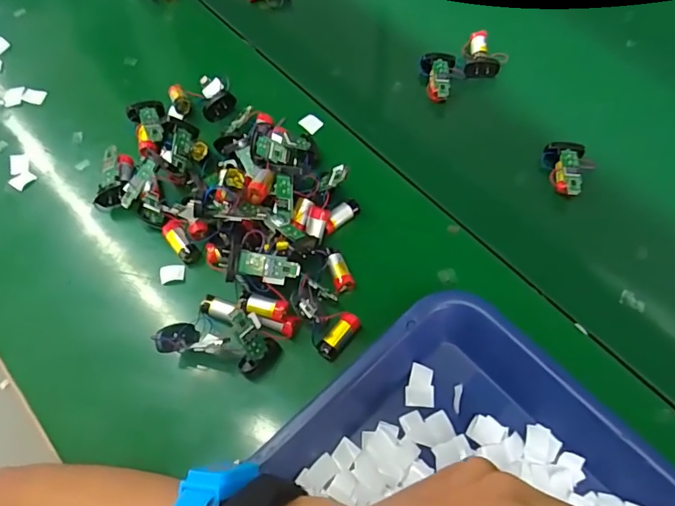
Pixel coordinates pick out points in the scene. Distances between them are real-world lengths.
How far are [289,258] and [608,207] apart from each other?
0.877 meters

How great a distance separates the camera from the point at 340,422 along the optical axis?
1.113 ft

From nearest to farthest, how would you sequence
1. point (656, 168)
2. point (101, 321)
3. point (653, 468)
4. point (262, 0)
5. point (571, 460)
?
point (653, 468) → point (571, 460) → point (101, 321) → point (262, 0) → point (656, 168)

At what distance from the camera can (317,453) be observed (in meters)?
0.333

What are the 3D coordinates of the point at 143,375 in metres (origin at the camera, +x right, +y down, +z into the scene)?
(-0.142, 0.090, 0.368)

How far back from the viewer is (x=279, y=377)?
37.2 centimetres

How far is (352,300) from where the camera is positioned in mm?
398

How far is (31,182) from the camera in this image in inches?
17.80

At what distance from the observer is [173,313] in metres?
0.402

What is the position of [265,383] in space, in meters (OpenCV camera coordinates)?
(-0.053, 0.096, 0.369)

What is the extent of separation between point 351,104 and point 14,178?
891mm

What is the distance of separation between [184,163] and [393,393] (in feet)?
0.843

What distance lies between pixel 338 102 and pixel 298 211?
90.2 cm

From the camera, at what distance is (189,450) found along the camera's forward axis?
33.9 cm

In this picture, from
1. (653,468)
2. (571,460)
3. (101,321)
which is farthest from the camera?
(101,321)

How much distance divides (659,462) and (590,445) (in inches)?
1.56

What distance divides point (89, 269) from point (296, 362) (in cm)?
19.1

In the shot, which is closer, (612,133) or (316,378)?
(316,378)

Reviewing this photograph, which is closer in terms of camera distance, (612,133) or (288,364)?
(288,364)

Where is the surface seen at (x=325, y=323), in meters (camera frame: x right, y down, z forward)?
(-0.009, 0.053, 0.378)

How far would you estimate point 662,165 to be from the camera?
2.949ft

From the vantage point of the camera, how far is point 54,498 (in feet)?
0.890

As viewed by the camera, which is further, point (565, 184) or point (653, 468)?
point (565, 184)
